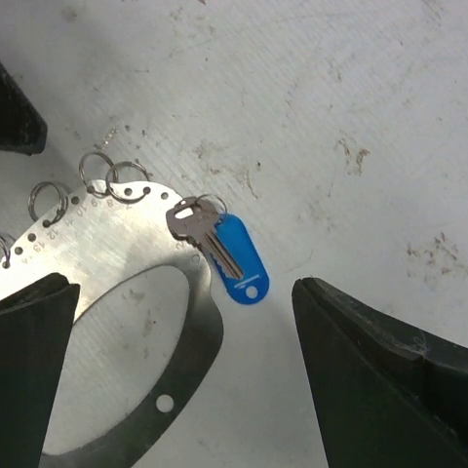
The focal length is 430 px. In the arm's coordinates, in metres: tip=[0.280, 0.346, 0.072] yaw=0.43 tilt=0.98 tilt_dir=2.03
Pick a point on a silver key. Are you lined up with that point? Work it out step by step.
Silver key: at (192, 228)
Going straight down, the gripper lands at: (188, 283)
Offset right in the picture ≈ 0.002 m
Offset up in the picture ≈ 0.028 m
Picture right, in the arm's axes = (cos(yaw), sin(yaw)) = (cos(0.43), sin(0.43)) = (0.909, 0.417)
Picture up, in the arm's axes = (-sin(yaw), cos(yaw)) = (-0.417, 0.909)
Move = offset right × picture right + offset up × picture up = 0.002 × (0.909, 0.417) + 0.028 × (-0.417, 0.909) = (-0.010, 0.026) m
New position = tip + move = (0.280, 0.346) + (-0.010, 0.026) = (0.270, 0.372) m
Distance to move = √((-0.010)² + 0.026²) = 0.028 m
Lined up (within 0.02 m)? 0.028 ≥ 0.02, so no
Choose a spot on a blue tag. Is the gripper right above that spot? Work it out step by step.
Blue tag: at (247, 290)
Going straight down, the gripper lands at: (188, 283)
Offset right in the picture ≈ 0.029 m
Offset up in the picture ≈ -0.003 m
Picture right, in the arm's axes = (cos(yaw), sin(yaw)) = (cos(0.43), sin(0.43)) = (0.909, 0.417)
Picture up, in the arm's axes = (-sin(yaw), cos(yaw)) = (-0.417, 0.909)
Move = offset right × picture right + offset up × picture up = 0.029 × (0.909, 0.417) + (-0.003) × (-0.417, 0.909) = (0.028, 0.009) m
New position = tip + move = (0.280, 0.346) + (0.028, 0.009) = (0.308, 0.355) m
Distance to move = √(0.028² + 0.009²) = 0.029 m
Lined up (within 0.02 m)? 0.029 ≥ 0.02, so no
